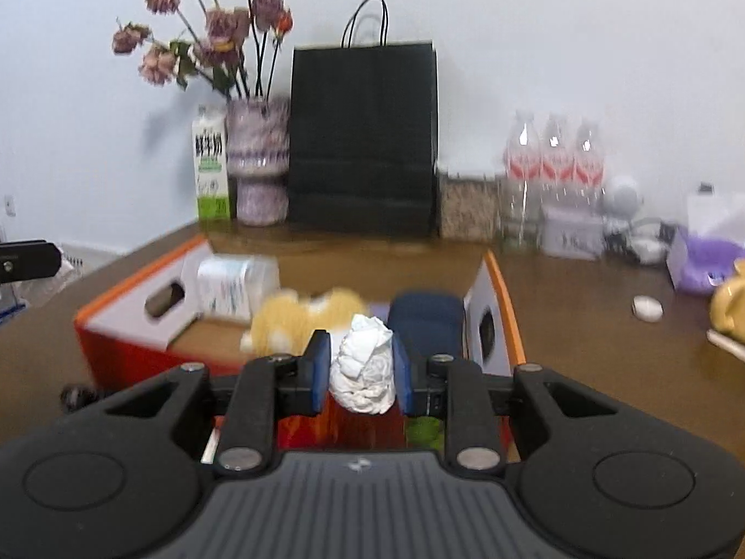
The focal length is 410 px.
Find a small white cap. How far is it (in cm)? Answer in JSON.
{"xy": [648, 307], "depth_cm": 40.6}
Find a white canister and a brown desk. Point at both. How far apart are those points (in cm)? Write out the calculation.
White canister: pixel (234, 286), depth ~ 38.8 cm
Brown desk: pixel (579, 341), depth ~ 36.9 cm
Offset in the image plane ~ 35.5 cm
Depth offset = 38.8 - 36.9 = 1.9 cm
Total distance = sqrt(offset in the image plane**2 + depth offset**2) = sqrt(35.5**2 + 1.9**2) = 35.6 cm
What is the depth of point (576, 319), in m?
0.41
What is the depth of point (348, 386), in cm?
11.8
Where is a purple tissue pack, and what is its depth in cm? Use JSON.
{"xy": [709, 265], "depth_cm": 43.4}
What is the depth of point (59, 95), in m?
0.96
